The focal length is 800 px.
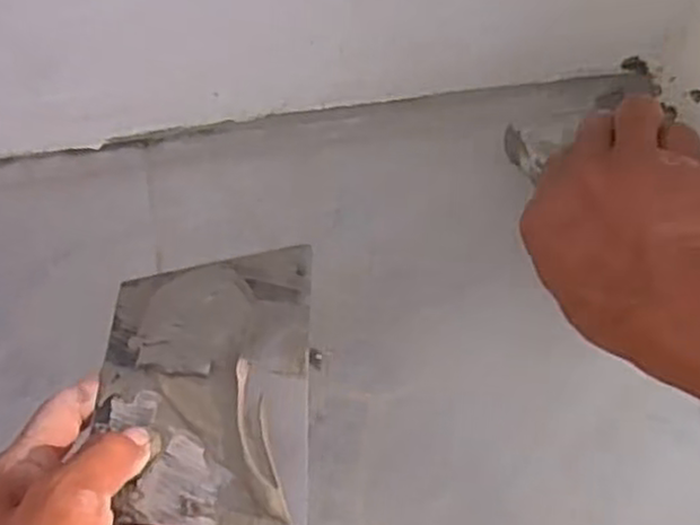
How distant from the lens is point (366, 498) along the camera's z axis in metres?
0.451

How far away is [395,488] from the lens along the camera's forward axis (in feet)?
1.488

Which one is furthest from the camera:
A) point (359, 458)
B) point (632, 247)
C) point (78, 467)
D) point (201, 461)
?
point (359, 458)

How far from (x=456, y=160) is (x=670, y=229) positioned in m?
0.169

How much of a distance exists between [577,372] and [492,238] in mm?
88

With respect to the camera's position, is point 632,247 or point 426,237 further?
point 426,237

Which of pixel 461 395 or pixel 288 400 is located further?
pixel 461 395

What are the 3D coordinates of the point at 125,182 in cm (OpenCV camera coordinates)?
(-13.9, -4.9, 48.2)

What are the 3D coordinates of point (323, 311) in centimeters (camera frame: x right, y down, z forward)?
(-1.7, 2.9, 46.7)

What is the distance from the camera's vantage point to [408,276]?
47.5 cm

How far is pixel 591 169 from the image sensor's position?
0.375 m

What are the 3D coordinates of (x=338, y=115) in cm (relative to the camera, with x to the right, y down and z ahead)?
(-0.9, -9.1, 50.5)

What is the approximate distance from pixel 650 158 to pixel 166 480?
25.2 cm

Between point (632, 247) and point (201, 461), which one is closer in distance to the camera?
point (201, 461)

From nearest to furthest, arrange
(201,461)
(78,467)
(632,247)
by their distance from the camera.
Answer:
(78,467) → (201,461) → (632,247)

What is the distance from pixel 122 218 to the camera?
0.477 meters

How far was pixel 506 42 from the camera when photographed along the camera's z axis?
1.554 feet

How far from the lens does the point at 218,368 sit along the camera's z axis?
1.117ft

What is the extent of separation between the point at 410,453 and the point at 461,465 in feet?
0.095

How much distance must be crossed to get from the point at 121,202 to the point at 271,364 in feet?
0.637

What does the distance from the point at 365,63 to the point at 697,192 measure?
0.195m

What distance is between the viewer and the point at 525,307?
0.468m

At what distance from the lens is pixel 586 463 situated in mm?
457
